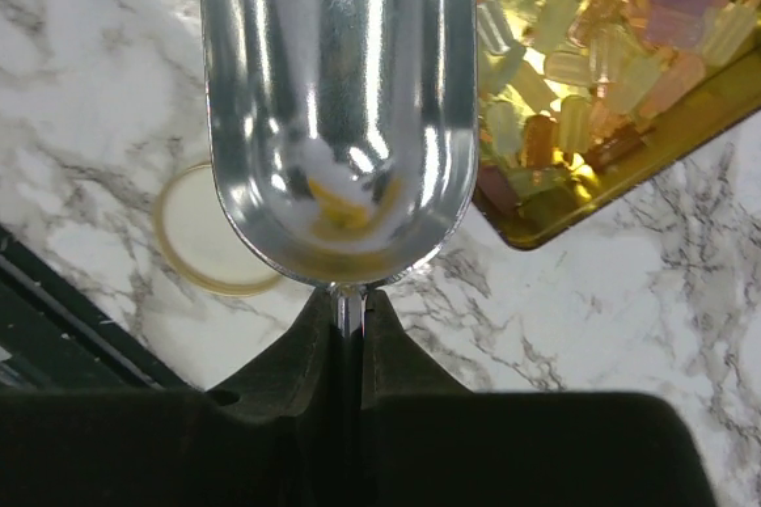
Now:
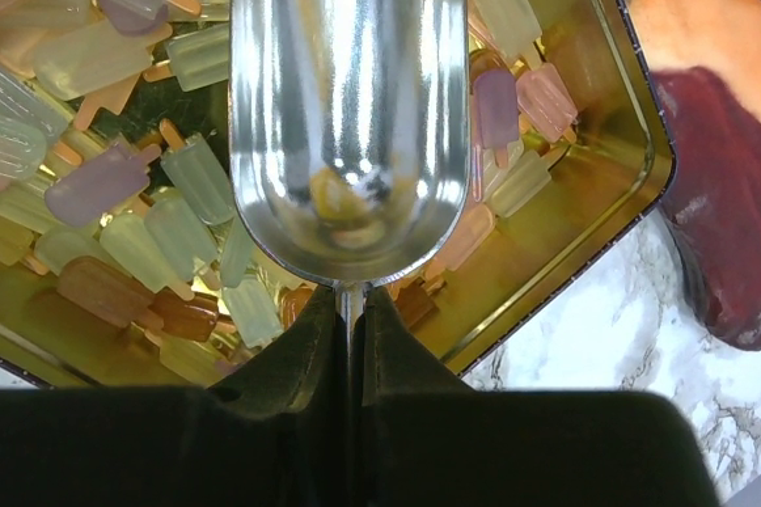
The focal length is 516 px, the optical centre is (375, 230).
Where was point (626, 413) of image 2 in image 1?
on the gripper
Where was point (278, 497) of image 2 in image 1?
on the gripper
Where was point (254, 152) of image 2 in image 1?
moved
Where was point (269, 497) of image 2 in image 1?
on the gripper
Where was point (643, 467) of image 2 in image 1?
on the gripper
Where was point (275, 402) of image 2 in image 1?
on the gripper
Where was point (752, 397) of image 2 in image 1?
out of view
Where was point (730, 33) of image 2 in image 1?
out of view
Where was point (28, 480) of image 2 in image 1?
on the gripper
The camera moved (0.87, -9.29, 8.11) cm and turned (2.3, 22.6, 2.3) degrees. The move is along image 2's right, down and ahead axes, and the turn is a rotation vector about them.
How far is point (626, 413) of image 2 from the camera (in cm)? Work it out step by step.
In image 1: it moves with the camera, so can't triangulate
Depth by eye ~ 3.4 cm
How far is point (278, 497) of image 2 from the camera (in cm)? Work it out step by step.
In image 1: it moves with the camera, so can't triangulate
Depth by eye ~ 5.3 cm
